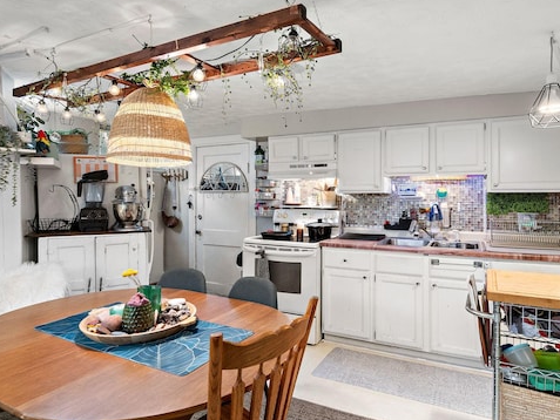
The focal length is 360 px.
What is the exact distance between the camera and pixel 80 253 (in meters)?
3.63

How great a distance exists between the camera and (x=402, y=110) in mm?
3438

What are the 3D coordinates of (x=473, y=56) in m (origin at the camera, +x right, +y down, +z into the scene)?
(1.32, -1.04, 2.32)

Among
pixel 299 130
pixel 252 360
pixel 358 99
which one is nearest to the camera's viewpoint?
pixel 252 360

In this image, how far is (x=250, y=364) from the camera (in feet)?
3.65

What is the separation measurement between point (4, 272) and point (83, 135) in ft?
5.27

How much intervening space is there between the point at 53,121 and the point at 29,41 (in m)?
2.28

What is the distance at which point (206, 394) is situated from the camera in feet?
3.99

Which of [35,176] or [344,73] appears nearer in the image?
[344,73]

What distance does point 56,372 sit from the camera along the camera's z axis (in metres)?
1.40

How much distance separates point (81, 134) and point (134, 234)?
1129 mm

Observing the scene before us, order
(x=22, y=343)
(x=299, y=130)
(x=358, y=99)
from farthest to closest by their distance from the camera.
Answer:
(x=299, y=130), (x=358, y=99), (x=22, y=343)

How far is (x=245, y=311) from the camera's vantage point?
2061mm

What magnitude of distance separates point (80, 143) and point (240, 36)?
279cm

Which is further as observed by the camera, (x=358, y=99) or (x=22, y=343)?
(x=358, y=99)

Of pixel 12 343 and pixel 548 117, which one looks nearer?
pixel 12 343

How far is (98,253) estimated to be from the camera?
3.72 metres

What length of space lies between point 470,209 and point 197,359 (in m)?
2.96

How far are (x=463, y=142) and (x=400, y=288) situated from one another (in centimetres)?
144

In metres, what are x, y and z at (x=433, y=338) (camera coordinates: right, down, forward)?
(1.29, 1.07, 2.97)

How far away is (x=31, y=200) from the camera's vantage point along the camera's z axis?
369cm

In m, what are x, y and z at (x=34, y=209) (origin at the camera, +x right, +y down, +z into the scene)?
(-2.31, -0.02, 3.72)

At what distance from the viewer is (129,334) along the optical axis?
1.64m
